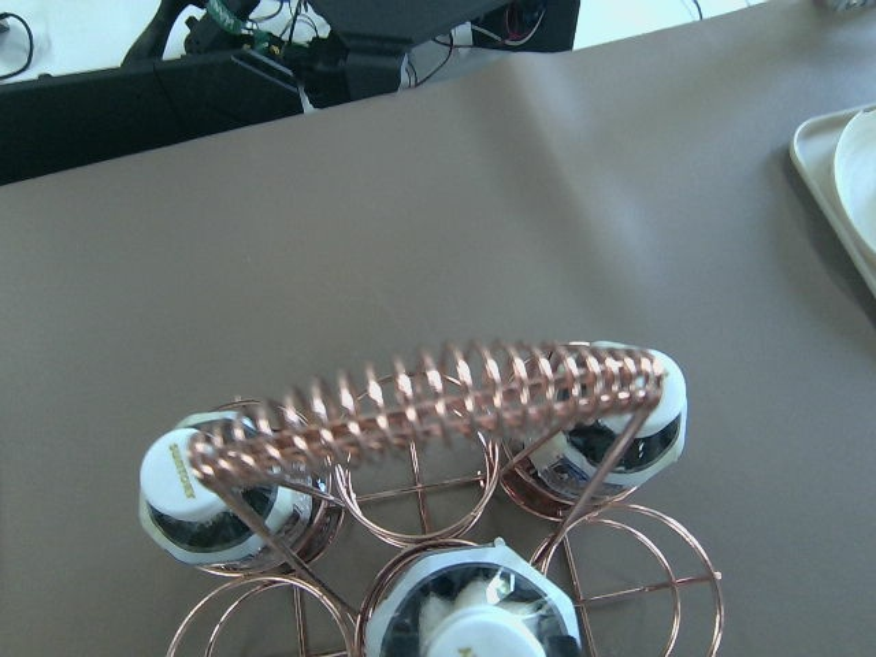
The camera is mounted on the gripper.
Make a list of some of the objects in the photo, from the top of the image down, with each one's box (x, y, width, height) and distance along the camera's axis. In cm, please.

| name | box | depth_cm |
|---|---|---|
| white tray | [790, 105, 86, 191] | 53.7 |
| copper wire rack | [167, 342, 557, 315] | 43.7 |

